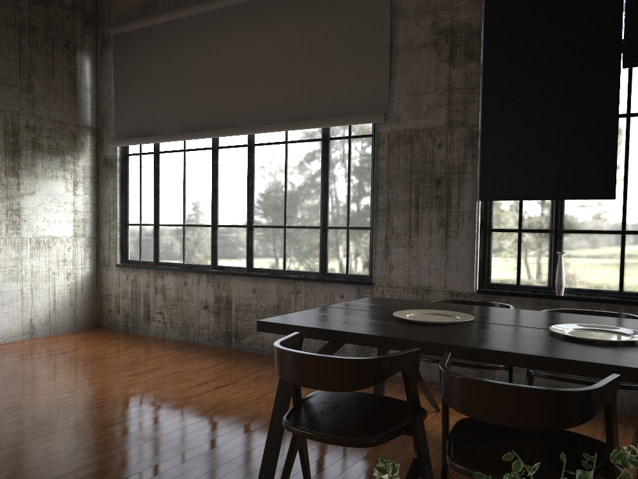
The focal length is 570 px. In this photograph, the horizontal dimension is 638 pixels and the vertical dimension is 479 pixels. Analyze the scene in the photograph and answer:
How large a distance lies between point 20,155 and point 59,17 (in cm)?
208

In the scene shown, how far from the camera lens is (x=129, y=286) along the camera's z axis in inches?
330

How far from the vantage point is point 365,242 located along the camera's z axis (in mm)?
6427

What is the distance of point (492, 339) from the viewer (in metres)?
3.06

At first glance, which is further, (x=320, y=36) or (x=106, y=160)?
(x=106, y=160)

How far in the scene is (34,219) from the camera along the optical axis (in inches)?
308

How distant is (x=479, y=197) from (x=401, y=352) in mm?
3282

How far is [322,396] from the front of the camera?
3319 mm

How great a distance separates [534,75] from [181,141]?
4700 mm

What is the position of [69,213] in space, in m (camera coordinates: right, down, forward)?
(-3.63, -0.37, 8.29)

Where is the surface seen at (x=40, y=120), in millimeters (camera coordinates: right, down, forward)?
(-3844, -1638, 7883)

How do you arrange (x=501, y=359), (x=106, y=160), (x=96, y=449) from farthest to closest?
1. (x=106, y=160)
2. (x=96, y=449)
3. (x=501, y=359)

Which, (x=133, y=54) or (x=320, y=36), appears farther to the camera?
(x=133, y=54)

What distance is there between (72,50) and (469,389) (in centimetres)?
803

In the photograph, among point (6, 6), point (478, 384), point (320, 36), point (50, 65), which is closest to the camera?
point (478, 384)

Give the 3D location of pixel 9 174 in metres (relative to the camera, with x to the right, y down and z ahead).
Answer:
(-4.09, -0.86, 7.53)

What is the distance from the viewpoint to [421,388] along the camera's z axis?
184 inches

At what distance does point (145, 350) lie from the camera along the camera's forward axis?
719cm

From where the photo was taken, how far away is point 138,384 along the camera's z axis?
5.64m

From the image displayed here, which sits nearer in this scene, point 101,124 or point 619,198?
point 619,198

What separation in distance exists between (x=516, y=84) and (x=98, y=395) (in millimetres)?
4924

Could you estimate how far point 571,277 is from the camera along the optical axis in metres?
5.29

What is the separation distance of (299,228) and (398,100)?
1915 millimetres
